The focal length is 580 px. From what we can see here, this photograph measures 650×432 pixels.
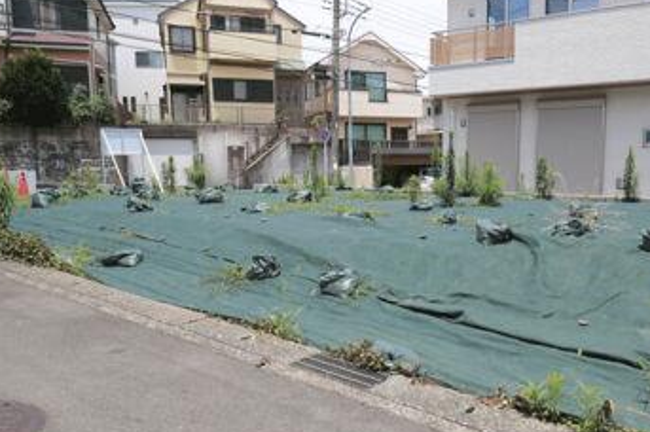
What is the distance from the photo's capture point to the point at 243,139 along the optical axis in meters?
27.7

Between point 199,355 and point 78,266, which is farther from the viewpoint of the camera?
point 78,266

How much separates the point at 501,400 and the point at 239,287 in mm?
3230

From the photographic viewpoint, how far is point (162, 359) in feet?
13.5

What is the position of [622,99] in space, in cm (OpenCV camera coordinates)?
(688, -272, 1265)

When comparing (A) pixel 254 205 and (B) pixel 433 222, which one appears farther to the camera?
(A) pixel 254 205

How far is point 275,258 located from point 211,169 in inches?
799

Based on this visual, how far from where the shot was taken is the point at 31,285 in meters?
6.26

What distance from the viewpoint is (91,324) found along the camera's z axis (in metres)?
4.90

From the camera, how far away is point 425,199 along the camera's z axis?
10653 millimetres

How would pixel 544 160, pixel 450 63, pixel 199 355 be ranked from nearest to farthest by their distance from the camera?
pixel 199 355 < pixel 544 160 < pixel 450 63

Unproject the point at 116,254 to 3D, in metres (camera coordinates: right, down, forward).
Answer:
(-2.30, 0.44, 6.98)

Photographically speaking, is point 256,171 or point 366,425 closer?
point 366,425

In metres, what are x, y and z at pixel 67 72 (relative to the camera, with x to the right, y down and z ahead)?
(-11.03, -6.22, 27.65)

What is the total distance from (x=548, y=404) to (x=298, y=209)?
23.4ft

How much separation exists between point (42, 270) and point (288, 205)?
14.6 ft

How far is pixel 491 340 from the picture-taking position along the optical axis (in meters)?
4.15

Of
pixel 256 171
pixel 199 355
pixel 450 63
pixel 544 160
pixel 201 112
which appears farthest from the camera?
pixel 201 112

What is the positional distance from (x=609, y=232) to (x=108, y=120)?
21978 millimetres

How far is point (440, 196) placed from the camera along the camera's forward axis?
10.6 meters

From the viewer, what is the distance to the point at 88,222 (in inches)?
364

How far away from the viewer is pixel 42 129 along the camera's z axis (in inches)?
921

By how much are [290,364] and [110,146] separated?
19604 mm
